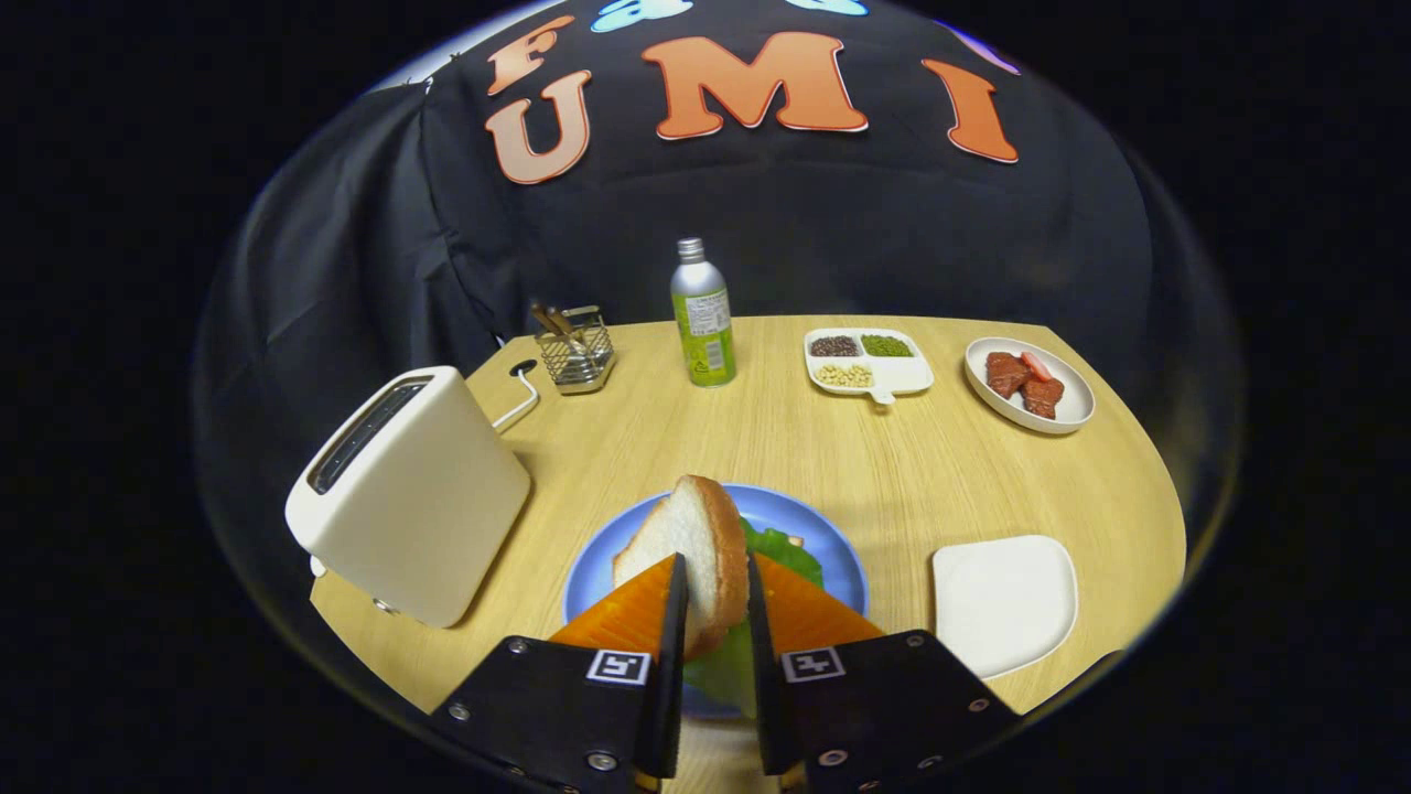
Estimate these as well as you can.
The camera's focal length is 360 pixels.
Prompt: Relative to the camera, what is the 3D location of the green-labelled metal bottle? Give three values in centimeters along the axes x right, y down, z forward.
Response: (-2.0, -16.3, 37.5)

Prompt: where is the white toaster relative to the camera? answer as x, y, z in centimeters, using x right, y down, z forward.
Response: (-21.1, 8.0, 20.1)

